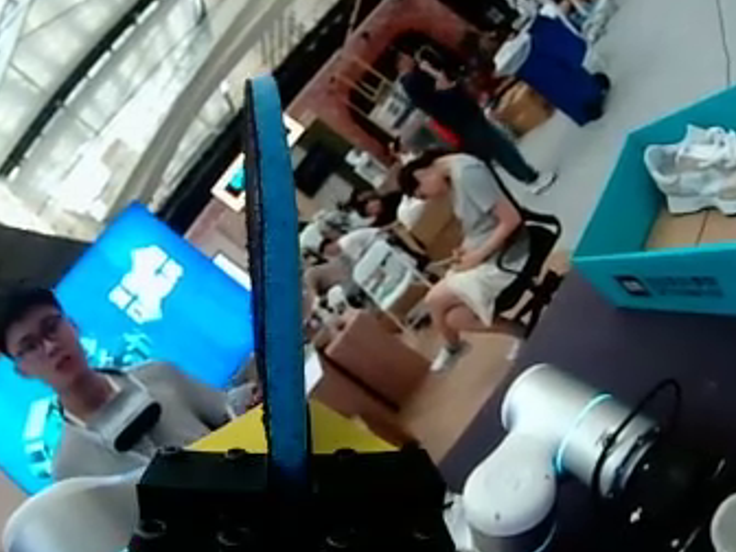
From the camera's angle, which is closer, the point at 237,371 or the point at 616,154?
the point at 237,371

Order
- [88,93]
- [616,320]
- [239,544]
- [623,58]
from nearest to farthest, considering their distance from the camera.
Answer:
1. [239,544]
2. [616,320]
3. [623,58]
4. [88,93]

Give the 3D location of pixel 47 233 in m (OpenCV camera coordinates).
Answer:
(-4.172, -0.492, 4.976)

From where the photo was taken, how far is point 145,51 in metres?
5.251

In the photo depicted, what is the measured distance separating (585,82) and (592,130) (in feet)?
1.260

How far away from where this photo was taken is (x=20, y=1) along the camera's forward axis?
3.305 metres

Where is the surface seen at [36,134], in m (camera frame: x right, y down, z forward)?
(-4.119, -1.731, 4.493)

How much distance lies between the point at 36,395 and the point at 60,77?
205.69 inches

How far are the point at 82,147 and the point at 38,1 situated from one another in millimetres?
2216

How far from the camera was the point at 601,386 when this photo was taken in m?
0.664

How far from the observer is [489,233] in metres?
2.007

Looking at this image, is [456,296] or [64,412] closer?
[64,412]

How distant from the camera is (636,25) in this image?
327.8 centimetres

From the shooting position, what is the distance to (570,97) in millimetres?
3186

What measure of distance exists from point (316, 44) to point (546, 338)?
707.4 cm

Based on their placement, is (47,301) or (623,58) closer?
(47,301)

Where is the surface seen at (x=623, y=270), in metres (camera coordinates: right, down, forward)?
(0.385, 0.000, 0.617)

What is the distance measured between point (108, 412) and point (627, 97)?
3.590 meters

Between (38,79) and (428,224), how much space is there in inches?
191.21

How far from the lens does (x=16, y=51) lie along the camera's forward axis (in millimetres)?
3615

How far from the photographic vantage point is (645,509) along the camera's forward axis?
1.126 ft

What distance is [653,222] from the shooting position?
75.8cm

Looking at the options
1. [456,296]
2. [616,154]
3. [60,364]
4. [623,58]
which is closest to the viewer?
[60,364]
